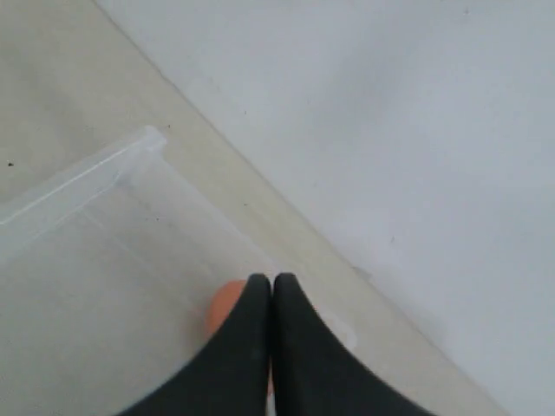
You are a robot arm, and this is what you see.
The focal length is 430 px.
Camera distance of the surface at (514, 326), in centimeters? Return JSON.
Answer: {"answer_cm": 42.2}
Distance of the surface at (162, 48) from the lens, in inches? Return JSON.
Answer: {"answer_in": 19.3}
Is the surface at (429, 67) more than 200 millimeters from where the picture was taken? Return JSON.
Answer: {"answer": true}
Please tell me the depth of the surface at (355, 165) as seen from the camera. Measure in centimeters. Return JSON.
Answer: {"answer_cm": 42.7}
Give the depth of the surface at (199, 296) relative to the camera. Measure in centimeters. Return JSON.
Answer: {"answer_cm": 35.7}
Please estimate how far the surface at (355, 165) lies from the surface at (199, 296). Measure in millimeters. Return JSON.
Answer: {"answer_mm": 196}
